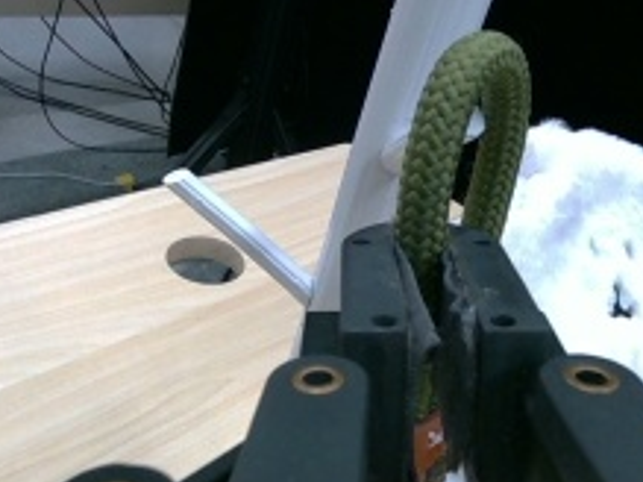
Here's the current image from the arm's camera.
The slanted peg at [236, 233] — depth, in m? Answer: 0.171
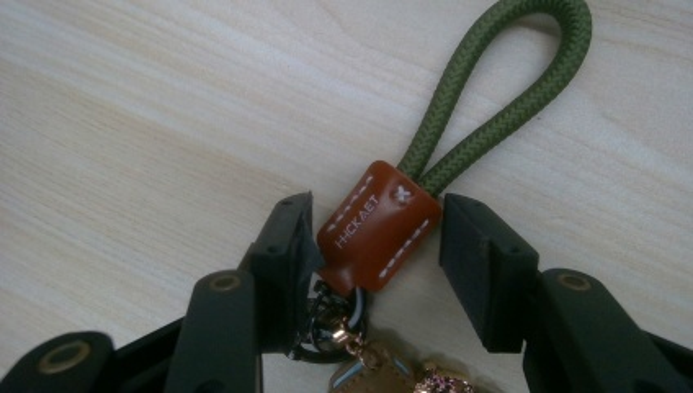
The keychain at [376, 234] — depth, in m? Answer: 0.102
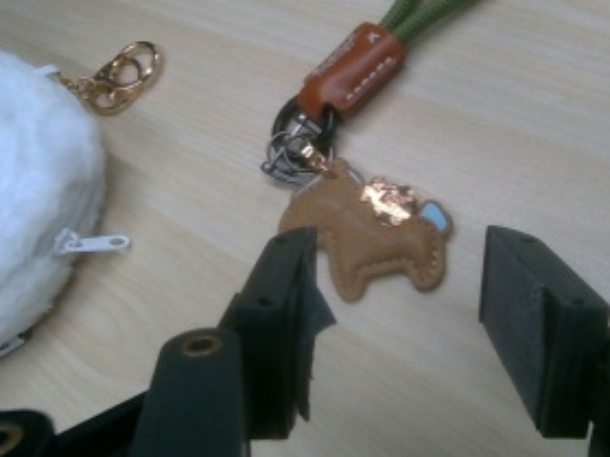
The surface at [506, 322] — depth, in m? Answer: 0.087
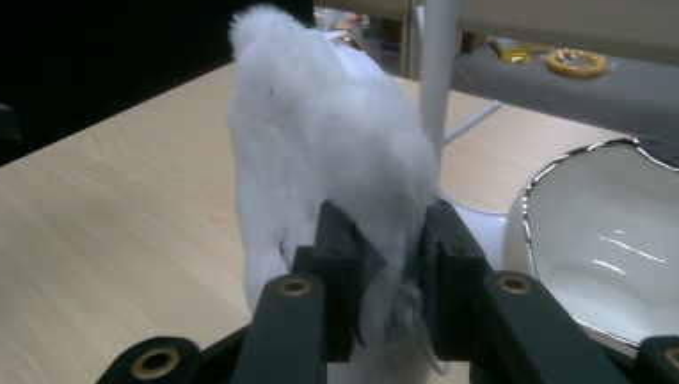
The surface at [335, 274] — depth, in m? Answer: 0.075
